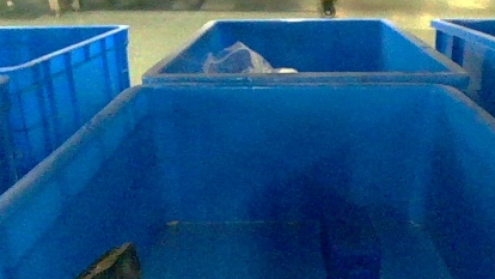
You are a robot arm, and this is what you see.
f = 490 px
(1) The large blue bin located at (240, 271) — how much sideways and how much up or down to line up?
[A] right by 0.06 m, up by 0.26 m [B] left by 0.06 m, up by 0.26 m [C] right by 0.06 m, down by 0.26 m [D] left by 0.06 m, down by 0.26 m
Solution: D
(2) In this picture, how far from the camera is the large blue bin located at (240, 271)?
[A] 0.15 m [B] 0.22 m [C] 0.46 m [D] 0.32 m
Solution: C
